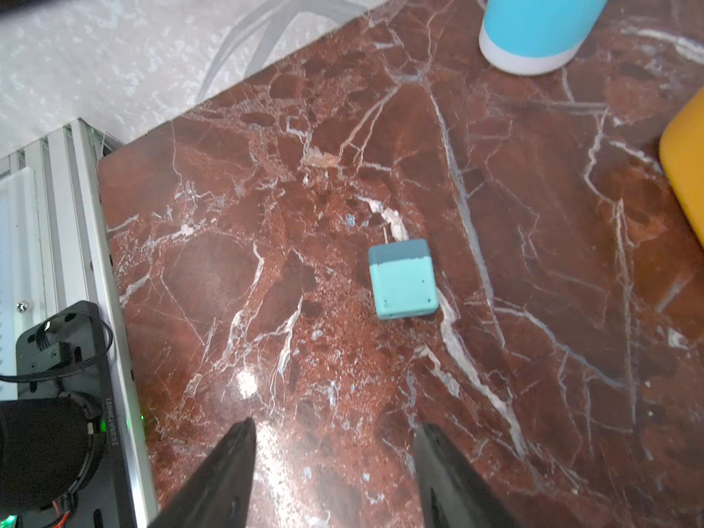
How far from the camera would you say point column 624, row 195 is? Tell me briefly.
Somewhere near 228 mm.
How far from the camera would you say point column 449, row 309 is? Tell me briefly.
Somewhere near 214 mm.
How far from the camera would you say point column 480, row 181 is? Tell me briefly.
Somewhere near 243 mm.
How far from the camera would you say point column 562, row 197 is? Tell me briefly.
Somewhere near 232 mm.
